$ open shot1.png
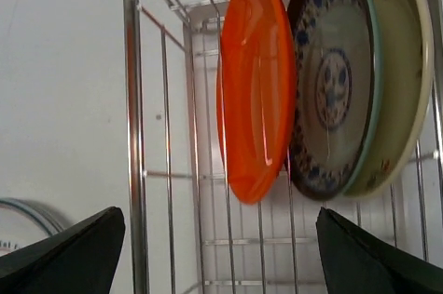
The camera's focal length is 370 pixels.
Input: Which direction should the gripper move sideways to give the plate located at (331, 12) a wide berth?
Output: left
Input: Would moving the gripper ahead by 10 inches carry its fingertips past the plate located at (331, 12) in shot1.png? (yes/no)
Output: yes
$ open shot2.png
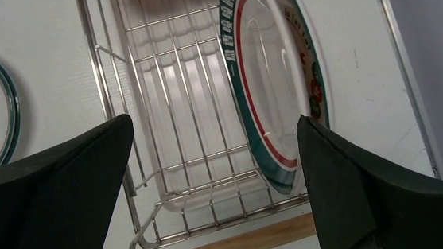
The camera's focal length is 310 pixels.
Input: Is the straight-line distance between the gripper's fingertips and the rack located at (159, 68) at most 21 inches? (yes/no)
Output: yes
